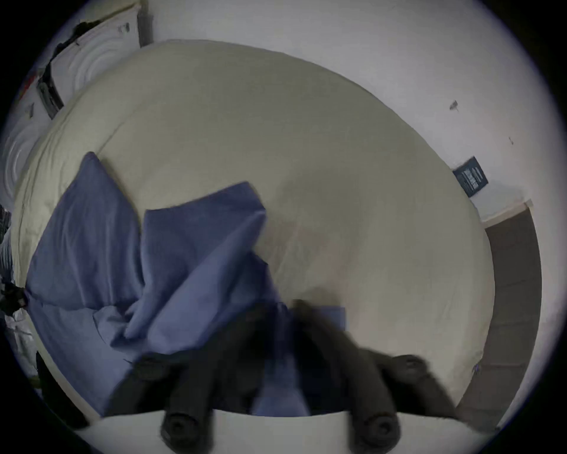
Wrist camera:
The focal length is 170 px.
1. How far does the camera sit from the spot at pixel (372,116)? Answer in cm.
About 30.1 centimeters
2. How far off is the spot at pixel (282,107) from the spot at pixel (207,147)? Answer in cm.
About 14.1 centimeters
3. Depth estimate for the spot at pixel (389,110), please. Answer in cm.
About 37.0 centimeters
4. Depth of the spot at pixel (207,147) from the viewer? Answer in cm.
About 16.7 centimeters
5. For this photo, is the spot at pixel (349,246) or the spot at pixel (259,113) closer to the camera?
The spot at pixel (349,246)
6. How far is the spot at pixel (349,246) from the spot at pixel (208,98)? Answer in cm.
About 29.0 centimeters
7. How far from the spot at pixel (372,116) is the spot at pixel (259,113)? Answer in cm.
About 27.8 centimeters
